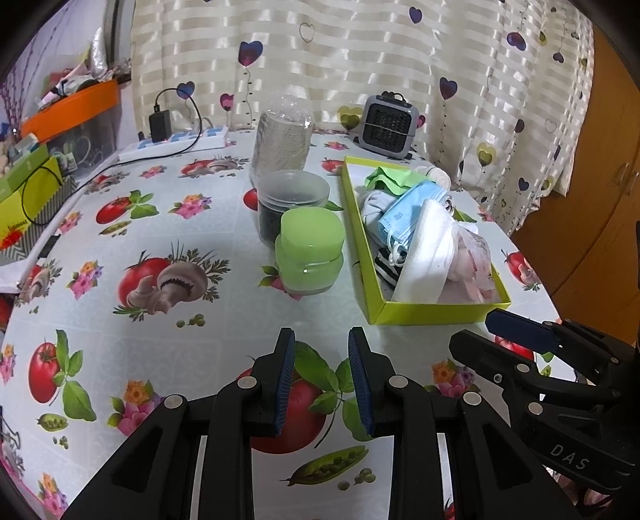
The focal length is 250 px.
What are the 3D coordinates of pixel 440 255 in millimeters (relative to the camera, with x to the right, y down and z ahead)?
(108, -14, 202)

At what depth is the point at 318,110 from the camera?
526 millimetres

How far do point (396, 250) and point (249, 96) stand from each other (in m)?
0.53

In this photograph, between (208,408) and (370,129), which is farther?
(370,129)

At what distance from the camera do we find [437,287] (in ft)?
0.66

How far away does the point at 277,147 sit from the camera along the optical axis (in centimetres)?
25.9

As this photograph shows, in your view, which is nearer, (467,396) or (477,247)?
(467,396)

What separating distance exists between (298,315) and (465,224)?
199mm

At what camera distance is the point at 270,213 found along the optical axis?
0.21 m

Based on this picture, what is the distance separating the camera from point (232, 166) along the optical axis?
369mm

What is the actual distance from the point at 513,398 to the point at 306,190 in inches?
8.79

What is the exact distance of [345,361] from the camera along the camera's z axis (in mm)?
179

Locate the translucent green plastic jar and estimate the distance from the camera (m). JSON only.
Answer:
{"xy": [310, 250], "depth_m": 0.173}

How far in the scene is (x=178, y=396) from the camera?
2.59 inches

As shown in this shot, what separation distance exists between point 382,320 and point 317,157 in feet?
1.15

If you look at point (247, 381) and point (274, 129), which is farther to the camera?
point (274, 129)

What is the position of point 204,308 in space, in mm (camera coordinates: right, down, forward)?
(-98, 31, 192)

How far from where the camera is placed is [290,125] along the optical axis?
0.24 meters
